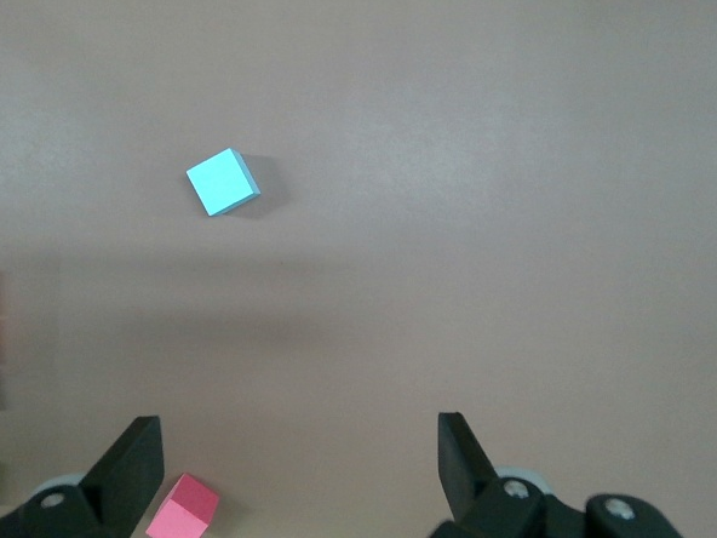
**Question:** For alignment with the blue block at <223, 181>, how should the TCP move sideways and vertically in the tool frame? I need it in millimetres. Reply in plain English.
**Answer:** 111 mm to the left and 94 mm up, roughly.

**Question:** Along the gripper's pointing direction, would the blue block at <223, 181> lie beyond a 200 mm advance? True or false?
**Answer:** True.

